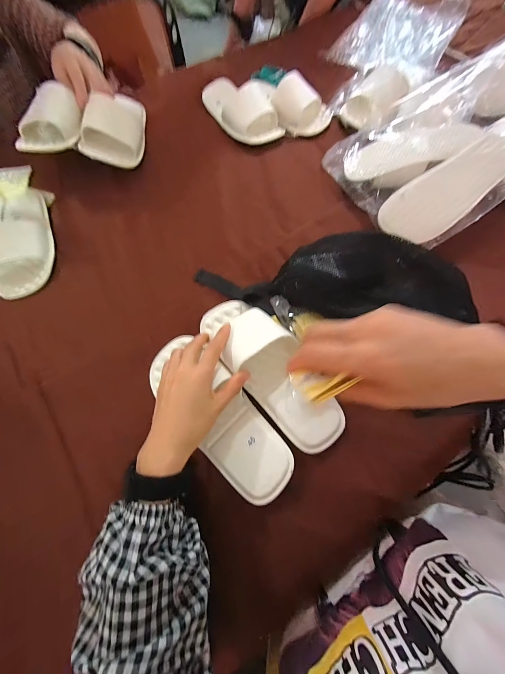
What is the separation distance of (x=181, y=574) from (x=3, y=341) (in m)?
0.401

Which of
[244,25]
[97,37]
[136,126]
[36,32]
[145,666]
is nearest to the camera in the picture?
[145,666]

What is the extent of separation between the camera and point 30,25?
55.0 cm

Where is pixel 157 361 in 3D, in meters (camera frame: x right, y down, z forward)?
(-0.135, 0.035, 0.363)

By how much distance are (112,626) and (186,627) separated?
61mm

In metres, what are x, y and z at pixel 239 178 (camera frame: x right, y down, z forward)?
(-0.025, -0.315, 0.508)

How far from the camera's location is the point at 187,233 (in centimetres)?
47.1

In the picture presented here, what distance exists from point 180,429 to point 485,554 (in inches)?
10.50

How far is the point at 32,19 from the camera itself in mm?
546

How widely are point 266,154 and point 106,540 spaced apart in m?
0.656

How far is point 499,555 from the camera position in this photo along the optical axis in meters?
0.192

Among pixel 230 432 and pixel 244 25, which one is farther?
pixel 244 25

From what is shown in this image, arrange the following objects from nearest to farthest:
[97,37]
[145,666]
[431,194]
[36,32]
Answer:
[145,666]
[431,194]
[36,32]
[97,37]

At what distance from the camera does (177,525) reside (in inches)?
9.46

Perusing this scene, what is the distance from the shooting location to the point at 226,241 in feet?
1.508

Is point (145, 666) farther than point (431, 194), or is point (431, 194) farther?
point (431, 194)

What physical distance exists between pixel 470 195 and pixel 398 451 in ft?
1.362

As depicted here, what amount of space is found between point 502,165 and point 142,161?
647 millimetres

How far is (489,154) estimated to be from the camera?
0.397 m

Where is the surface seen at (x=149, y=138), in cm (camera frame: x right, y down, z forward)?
(-23.3, -45.0, 57.9)

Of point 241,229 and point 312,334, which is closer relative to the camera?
point 312,334

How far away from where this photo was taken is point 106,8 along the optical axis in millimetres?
802

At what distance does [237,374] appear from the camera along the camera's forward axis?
30.6 cm
